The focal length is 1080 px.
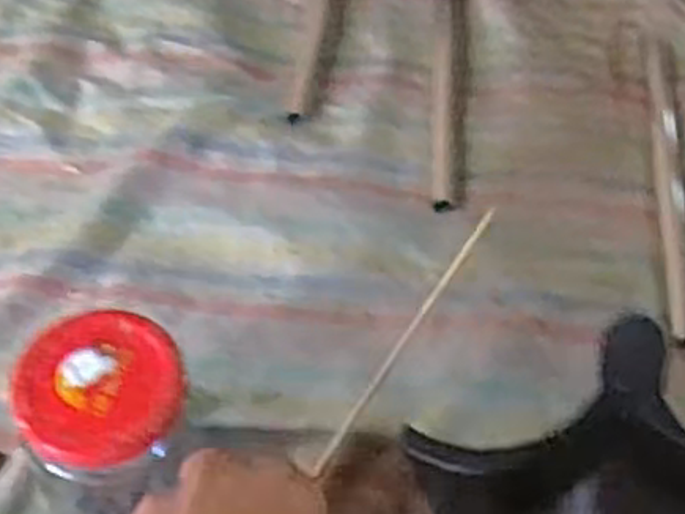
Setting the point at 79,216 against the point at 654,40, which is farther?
the point at 654,40

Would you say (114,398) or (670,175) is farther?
(670,175)

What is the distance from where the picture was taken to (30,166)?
573 mm

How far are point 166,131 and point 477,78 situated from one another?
182 millimetres

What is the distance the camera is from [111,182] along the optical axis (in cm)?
56.2

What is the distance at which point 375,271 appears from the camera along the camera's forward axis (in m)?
0.537

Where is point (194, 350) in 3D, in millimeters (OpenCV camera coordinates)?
(-70, 45, 512)

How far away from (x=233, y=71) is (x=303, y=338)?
17.8 cm

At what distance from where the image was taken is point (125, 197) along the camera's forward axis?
0.555 m

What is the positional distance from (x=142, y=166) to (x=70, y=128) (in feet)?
0.178

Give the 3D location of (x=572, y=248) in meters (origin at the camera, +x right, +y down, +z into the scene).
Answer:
(0.114, -0.004, 0.544)

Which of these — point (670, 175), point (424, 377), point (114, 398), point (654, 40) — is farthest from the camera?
point (654, 40)

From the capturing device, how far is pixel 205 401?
49.5cm

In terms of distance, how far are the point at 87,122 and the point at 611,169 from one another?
284 mm

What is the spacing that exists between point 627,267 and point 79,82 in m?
0.315

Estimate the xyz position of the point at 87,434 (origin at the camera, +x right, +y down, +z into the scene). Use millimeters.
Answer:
(-92, 64, 385)

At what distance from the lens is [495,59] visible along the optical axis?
635 millimetres

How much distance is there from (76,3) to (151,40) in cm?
6.0

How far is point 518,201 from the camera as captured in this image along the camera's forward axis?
0.563 metres

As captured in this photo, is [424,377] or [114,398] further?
[424,377]

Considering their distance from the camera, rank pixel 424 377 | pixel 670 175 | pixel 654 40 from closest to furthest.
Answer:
pixel 424 377 < pixel 670 175 < pixel 654 40

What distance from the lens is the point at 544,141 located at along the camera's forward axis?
59.4 centimetres

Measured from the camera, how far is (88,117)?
59.4 centimetres
